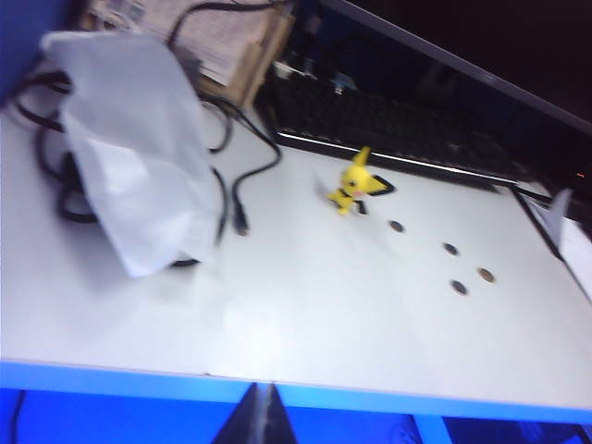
Relative to the camera, point (556, 93) sits at a depth of 66 centimetres.
The depth of point (224, 97) is 48 centimetres.
In this photo, of point (204, 238) and point (538, 209), the one closer to the camera is point (204, 238).
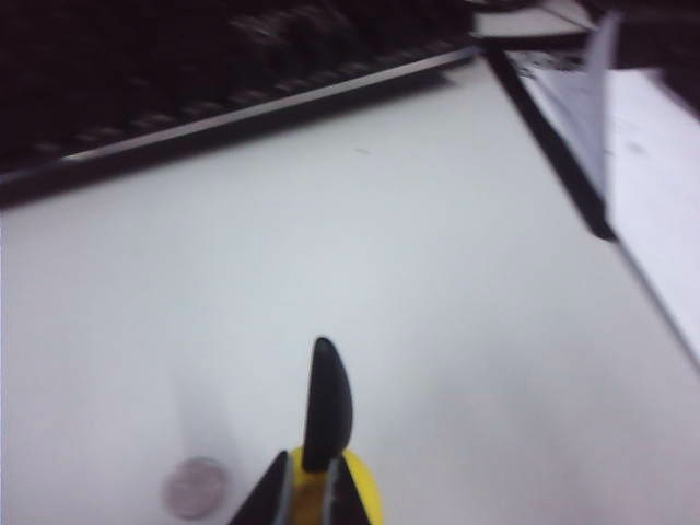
Relative to the camera, point (347, 272) sits at a depth of 22 centimetres.
The depth of point (342, 61) is 27 centimetres.
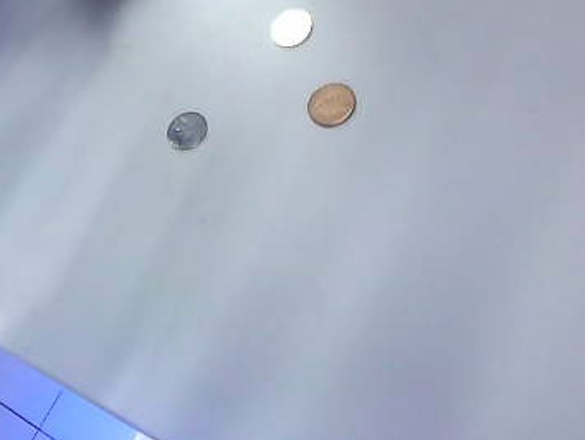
Relative to the camera, point (149, 179) sits at a depth of 33 centimetres.
The depth of point (303, 212) is 30 centimetres.
